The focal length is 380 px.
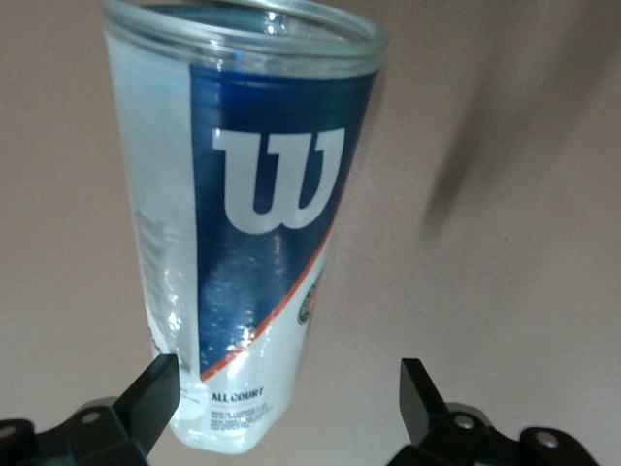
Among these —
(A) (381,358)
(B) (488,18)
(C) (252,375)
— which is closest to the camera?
(B) (488,18)

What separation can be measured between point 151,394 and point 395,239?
12.4cm

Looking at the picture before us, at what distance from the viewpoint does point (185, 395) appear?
161 millimetres

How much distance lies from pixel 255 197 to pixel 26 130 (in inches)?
5.77

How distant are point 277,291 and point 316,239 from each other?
0.072ft

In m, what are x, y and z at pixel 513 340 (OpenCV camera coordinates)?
(0.118, 0.061, 0.221)

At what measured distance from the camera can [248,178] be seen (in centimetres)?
9.3

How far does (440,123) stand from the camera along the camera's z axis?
150 mm

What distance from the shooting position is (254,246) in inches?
4.24

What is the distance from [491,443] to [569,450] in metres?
0.02

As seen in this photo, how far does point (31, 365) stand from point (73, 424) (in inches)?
10.59

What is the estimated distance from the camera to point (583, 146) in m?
0.15

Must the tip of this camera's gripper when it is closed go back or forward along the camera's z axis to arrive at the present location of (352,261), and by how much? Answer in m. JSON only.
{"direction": "forward", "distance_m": 0.035}

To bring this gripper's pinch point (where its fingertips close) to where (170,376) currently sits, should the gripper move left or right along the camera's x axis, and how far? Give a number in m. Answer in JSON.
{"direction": "left", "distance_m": 0.044}

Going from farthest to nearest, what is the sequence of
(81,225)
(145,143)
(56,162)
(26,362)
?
(26,362) → (81,225) → (56,162) → (145,143)

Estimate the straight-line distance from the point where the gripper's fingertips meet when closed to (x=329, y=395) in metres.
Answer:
0.13

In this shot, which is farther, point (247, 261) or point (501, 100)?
point (501, 100)

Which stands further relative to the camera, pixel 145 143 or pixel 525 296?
pixel 525 296

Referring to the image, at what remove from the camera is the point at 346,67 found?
0.288ft

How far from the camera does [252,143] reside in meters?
0.09

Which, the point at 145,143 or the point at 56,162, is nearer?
the point at 145,143

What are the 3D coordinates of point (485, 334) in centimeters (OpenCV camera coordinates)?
(10.1, 5.7, 22.0)

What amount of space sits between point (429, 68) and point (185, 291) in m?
0.12

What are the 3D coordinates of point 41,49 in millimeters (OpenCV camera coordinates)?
(-109, -76, 150)

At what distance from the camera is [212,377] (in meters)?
0.15

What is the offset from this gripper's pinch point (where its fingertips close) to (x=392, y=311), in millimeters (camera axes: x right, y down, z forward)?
(56, -19, 54)

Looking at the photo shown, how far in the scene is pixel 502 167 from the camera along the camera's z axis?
0.518 ft
